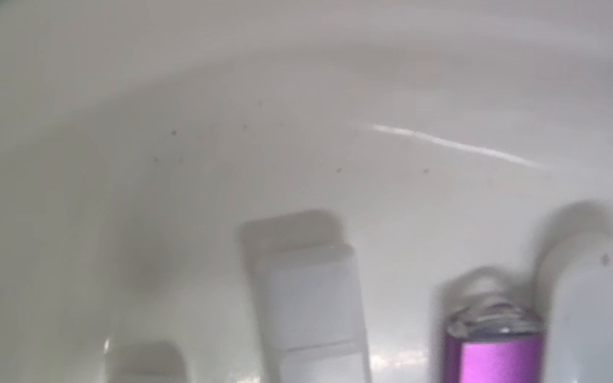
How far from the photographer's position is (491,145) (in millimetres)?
95

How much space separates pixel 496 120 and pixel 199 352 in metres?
0.072

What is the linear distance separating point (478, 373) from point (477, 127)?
0.044m

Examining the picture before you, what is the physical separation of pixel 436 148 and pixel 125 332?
0.072 metres

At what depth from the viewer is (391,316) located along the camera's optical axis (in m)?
0.104

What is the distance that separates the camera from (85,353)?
0.102m

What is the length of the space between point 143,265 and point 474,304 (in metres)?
0.068

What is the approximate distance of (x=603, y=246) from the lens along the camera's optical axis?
0.099m

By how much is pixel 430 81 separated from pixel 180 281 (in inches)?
2.32

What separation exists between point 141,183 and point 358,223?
0.140ft

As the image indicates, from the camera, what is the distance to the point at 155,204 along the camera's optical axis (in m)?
0.094

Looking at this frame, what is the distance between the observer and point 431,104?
93 mm

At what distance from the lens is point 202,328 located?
0.339ft

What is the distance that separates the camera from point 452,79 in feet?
0.301

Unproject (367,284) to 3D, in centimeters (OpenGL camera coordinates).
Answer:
(1.1, -1.8, -10.2)

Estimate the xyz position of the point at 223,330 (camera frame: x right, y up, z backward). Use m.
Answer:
(-0.018, -0.028, -0.104)

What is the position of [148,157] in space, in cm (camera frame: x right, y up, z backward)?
(-3.0, 0.6, -9.1)

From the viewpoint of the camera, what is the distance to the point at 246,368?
0.351 ft
